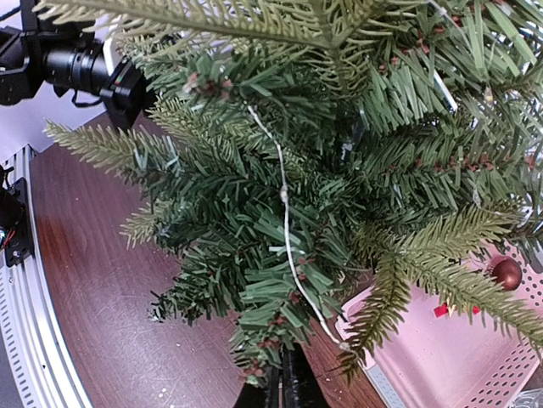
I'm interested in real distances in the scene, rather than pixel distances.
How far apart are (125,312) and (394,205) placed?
0.35 meters

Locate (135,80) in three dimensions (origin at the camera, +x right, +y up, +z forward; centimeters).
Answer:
(-10.8, 9.4, 19.1)

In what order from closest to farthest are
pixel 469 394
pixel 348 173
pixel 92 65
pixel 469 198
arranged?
pixel 469 198
pixel 348 173
pixel 92 65
pixel 469 394

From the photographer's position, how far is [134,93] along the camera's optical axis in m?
0.19

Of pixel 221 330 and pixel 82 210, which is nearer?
pixel 221 330

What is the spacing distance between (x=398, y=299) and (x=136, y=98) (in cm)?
21.9

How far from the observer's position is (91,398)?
25.6 cm

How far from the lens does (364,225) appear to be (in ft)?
0.43

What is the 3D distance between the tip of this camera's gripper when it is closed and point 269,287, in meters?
0.03

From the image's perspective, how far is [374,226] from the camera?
0.432 ft

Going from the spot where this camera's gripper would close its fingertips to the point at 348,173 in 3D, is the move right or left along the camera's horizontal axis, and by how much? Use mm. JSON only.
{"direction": "right", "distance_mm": 31}

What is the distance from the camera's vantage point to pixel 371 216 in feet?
0.43

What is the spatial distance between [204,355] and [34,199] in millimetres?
441

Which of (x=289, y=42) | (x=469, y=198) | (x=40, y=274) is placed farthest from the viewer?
(x=40, y=274)

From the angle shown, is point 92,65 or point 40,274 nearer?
point 92,65

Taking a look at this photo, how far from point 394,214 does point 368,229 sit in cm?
1.5

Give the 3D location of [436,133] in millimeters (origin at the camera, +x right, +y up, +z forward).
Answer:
(59, 25, 92)

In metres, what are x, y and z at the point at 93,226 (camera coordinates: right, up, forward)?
(-0.286, -0.038, 0.390)

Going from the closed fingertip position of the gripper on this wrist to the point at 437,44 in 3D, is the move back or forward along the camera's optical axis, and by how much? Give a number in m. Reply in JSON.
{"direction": "back", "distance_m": 0.030}

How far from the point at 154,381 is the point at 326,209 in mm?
315

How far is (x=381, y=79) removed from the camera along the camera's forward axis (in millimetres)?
84

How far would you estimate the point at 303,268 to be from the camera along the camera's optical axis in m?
0.09

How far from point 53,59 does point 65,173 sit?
33.0 centimetres

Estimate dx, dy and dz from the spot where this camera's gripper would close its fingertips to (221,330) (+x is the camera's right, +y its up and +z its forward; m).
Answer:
(-0.067, -0.098, 0.225)

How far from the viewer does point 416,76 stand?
7.5cm

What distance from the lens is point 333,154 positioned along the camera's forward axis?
0.12m

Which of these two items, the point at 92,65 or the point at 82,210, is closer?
the point at 92,65
